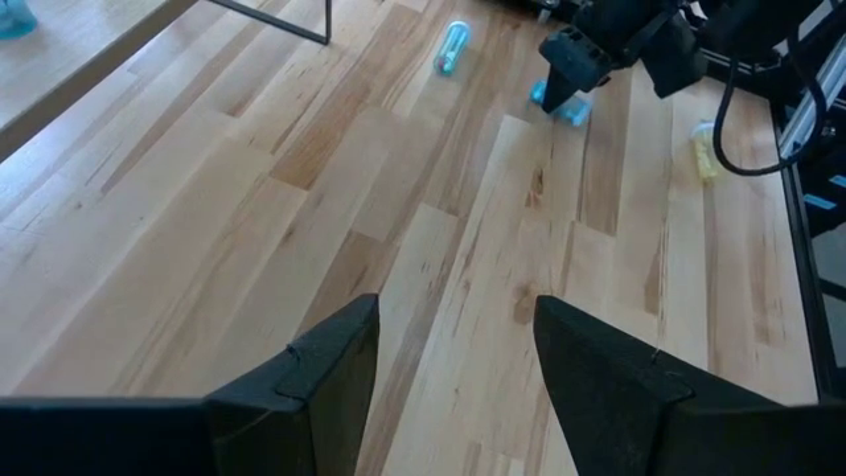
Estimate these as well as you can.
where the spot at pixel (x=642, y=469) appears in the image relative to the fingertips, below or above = below
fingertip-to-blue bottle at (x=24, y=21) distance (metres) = 0.244
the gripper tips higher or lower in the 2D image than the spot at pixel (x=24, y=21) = lower
